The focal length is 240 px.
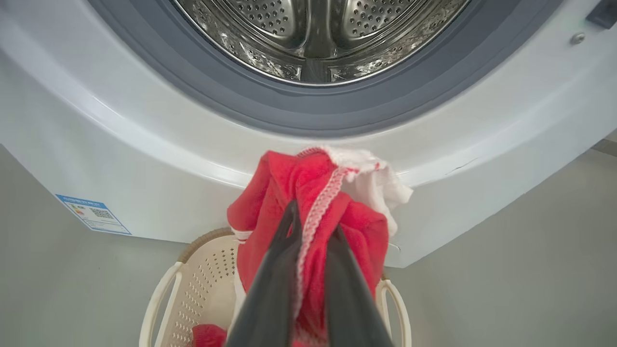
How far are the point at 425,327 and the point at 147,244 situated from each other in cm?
56.3

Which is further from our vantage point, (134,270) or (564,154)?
(134,270)

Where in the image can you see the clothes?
(289, 178)

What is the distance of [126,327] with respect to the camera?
33.7 cm

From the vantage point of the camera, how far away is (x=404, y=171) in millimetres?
270

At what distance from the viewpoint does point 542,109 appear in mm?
185

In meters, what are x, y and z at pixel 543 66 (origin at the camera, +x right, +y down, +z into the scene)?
(0.180, -0.092, 0.171)

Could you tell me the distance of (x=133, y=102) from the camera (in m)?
0.24

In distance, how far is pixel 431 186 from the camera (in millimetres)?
270

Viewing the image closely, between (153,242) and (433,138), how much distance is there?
46.5 centimetres

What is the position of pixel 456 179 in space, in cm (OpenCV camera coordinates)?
(16.0, -0.7, 25.4)

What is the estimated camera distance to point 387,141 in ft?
0.82

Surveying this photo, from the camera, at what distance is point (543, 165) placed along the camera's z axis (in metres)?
0.22

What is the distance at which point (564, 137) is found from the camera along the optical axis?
0.19 metres

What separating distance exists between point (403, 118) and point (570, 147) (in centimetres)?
14.7

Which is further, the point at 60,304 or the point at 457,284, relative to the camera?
the point at 457,284

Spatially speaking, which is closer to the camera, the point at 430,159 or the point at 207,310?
the point at 430,159

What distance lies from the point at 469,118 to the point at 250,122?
0.698ft
